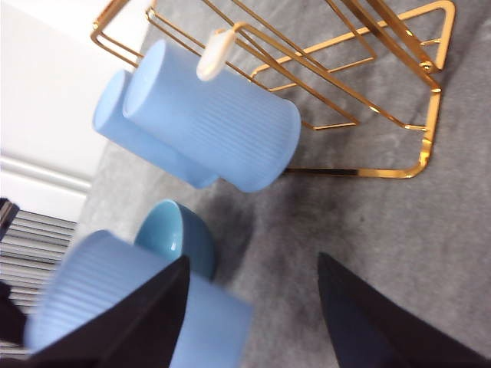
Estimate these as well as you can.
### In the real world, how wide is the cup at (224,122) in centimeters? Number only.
6.5

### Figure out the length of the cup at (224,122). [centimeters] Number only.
12.3

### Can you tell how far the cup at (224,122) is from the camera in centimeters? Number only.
22.6

